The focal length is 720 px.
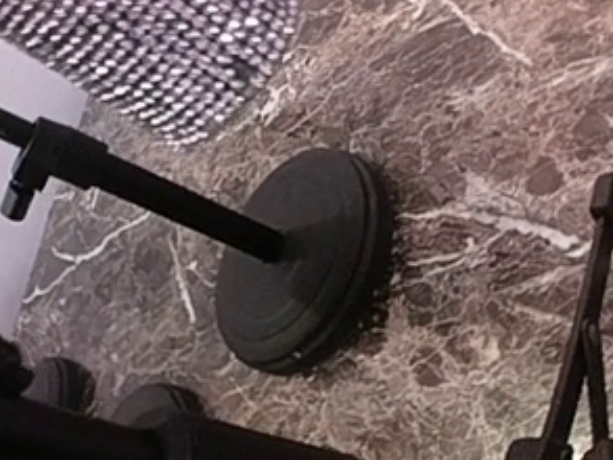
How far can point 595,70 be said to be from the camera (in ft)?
0.847

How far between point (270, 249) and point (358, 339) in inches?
2.46

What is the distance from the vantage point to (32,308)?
2.193 feet

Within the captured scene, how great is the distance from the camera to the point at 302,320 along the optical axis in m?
0.309

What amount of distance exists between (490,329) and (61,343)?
42.3cm

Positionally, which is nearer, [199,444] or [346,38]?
[199,444]

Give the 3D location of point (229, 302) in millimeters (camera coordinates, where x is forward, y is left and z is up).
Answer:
(359, 39, -36)

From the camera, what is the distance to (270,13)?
11.0 centimetres

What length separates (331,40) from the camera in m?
0.415

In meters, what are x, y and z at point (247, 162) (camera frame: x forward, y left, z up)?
(0.439, 0.036, 0.042)

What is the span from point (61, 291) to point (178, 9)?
560 mm

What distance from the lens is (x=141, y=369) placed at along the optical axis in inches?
17.58

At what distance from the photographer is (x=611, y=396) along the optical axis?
20.6 cm

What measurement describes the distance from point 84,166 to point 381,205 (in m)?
0.128

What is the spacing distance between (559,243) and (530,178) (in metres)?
0.032

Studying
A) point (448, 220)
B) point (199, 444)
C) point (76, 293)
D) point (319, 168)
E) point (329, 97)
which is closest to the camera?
point (199, 444)

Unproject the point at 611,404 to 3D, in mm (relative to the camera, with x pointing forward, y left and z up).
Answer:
(206, -96, -53)

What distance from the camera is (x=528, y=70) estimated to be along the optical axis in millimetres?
285

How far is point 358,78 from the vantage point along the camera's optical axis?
1.245 feet

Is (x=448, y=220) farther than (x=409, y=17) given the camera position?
No

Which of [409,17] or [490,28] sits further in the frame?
[409,17]

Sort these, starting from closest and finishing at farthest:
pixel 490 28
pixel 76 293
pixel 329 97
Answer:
pixel 490 28 → pixel 329 97 → pixel 76 293

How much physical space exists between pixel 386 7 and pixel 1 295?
0.557 metres
